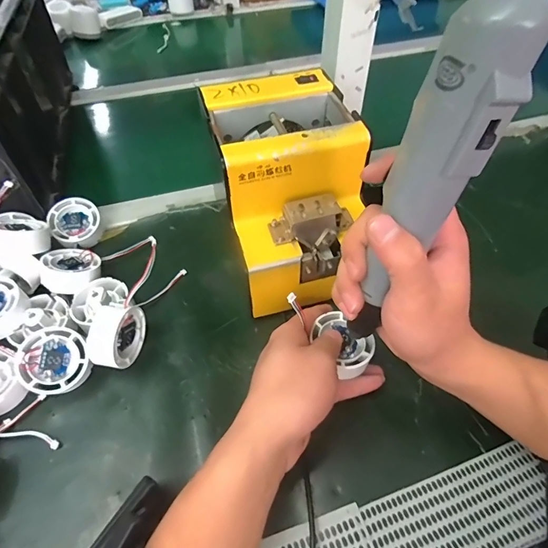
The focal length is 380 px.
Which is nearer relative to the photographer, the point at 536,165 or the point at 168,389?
the point at 168,389

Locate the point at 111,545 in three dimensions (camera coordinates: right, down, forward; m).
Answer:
(-0.098, 0.163, 0.230)

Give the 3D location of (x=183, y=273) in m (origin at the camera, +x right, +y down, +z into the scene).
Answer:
(-0.095, -0.001, 0.400)

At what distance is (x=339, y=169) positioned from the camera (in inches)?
12.58

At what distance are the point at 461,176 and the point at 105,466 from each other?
311 mm

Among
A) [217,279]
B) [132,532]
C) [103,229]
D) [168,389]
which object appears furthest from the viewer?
[103,229]

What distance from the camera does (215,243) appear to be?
16.76 inches

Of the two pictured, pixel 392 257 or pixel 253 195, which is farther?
pixel 253 195

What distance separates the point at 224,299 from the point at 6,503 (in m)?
0.231

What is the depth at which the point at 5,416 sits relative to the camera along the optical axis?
0.328 meters

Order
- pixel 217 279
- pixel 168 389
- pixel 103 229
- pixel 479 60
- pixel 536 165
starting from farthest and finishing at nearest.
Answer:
pixel 536 165
pixel 103 229
pixel 217 279
pixel 168 389
pixel 479 60

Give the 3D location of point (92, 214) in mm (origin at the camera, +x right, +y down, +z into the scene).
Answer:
(-206, -67, 434)

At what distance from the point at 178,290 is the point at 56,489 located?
0.190m

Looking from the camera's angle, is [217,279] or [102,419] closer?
[102,419]

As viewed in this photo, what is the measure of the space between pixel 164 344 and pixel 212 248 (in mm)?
120

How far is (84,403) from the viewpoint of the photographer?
32.9 centimetres

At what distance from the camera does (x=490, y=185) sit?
488mm

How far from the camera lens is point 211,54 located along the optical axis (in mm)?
1140

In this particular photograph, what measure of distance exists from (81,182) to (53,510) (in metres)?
0.565

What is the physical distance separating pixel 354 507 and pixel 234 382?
0.430 feet

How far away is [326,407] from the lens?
242 mm

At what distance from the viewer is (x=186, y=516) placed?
0.209 m

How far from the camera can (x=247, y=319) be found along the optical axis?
37.4 centimetres
